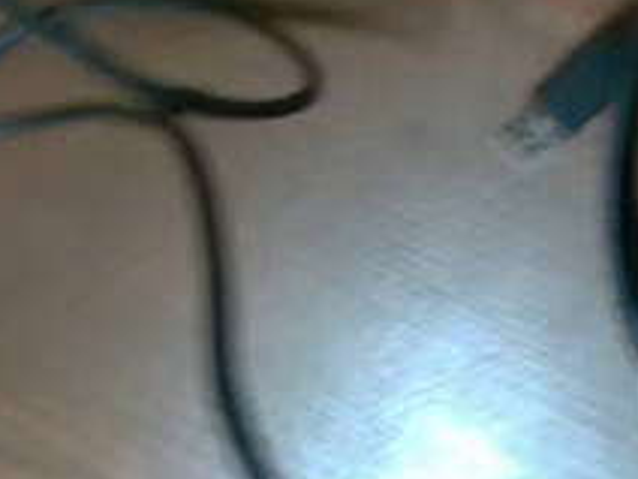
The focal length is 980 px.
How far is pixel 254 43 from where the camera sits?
289 mm

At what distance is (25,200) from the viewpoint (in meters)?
0.330

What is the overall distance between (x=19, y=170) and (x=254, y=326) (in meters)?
0.088

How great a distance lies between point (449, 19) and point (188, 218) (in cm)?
9.9

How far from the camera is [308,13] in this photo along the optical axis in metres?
0.281

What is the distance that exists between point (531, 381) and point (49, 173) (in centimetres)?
16.0

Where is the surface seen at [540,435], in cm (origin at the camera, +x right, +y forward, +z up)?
(6.2, 26.8, -5.5)

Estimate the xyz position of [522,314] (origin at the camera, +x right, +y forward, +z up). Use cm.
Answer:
(5.6, 26.5, -2.0)

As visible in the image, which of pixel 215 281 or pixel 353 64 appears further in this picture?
pixel 215 281

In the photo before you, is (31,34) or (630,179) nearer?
(630,179)

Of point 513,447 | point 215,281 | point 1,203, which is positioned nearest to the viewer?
point 513,447

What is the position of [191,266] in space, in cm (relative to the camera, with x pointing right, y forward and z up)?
(-3.6, 30.8, -0.9)

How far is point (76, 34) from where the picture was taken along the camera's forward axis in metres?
0.312

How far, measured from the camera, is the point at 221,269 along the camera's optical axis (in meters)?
0.304

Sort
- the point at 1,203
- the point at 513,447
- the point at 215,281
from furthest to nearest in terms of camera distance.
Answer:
the point at 1,203
the point at 215,281
the point at 513,447

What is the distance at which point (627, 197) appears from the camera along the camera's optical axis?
0.248 m

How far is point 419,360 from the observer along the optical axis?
0.920 feet

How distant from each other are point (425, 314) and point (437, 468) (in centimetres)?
4.6

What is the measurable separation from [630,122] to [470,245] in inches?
2.17

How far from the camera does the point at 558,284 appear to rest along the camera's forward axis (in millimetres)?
260

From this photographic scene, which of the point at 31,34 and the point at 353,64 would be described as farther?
the point at 31,34

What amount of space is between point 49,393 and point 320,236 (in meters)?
0.112

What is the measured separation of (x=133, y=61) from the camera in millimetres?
306
